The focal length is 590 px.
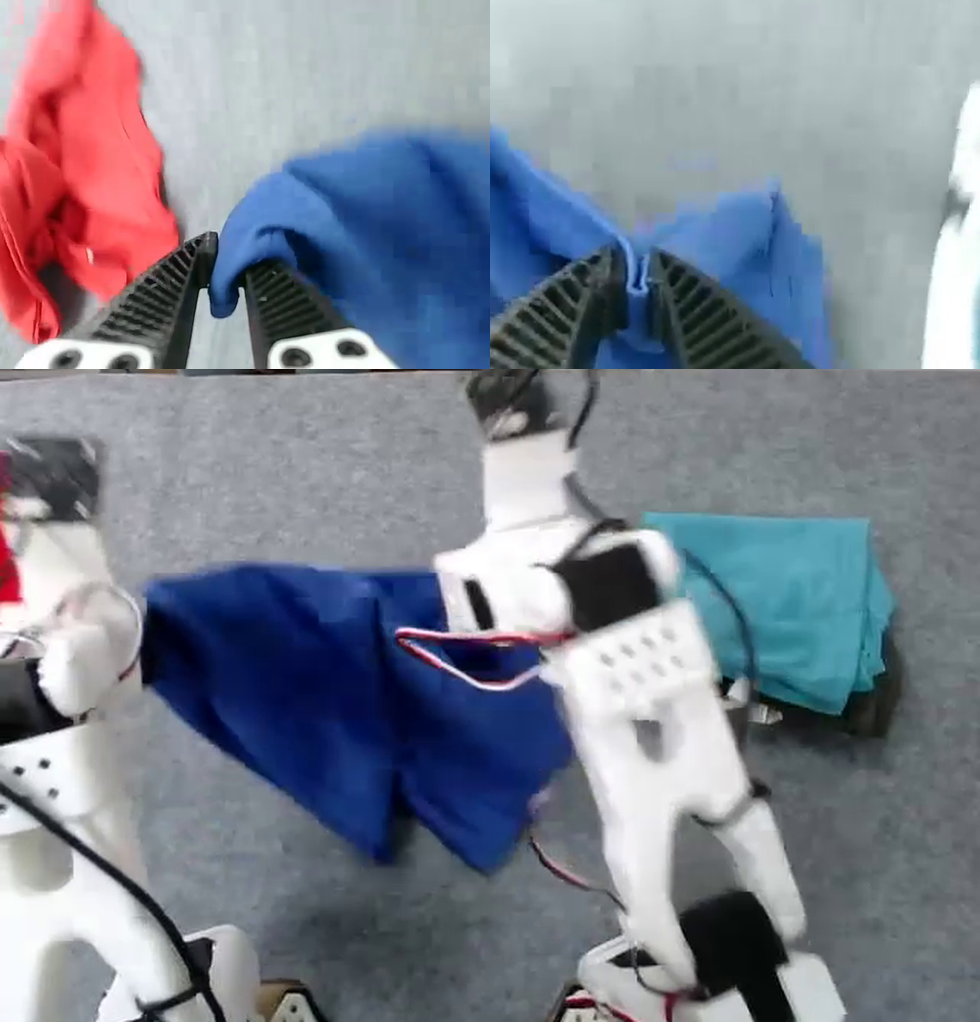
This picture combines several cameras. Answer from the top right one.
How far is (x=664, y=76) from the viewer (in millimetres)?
305

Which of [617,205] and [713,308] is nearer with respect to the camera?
[713,308]

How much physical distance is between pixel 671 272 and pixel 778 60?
199mm

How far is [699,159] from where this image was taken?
299 mm

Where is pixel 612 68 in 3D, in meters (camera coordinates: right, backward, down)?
(-0.064, -0.306, -0.060)

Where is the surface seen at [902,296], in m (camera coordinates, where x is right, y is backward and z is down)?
(0.078, -0.290, 0.052)

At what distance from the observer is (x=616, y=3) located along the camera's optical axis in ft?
1.019

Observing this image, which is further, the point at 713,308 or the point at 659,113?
the point at 659,113

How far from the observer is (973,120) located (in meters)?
0.293

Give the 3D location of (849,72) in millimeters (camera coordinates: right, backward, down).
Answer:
(56, -305, -55)

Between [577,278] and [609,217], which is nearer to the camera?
[577,278]

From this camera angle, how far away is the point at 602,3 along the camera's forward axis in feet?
1.019

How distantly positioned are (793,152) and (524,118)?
140mm

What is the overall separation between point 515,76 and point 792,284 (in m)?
0.178

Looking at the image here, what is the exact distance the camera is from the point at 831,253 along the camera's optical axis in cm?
29.3

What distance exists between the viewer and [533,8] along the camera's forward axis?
1.019ft

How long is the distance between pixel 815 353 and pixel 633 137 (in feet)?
0.444

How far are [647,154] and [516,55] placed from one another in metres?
0.089

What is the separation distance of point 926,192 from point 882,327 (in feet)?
0.221

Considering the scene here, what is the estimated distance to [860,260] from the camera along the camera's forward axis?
0.292 m

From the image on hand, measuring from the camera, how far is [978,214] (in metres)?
0.280
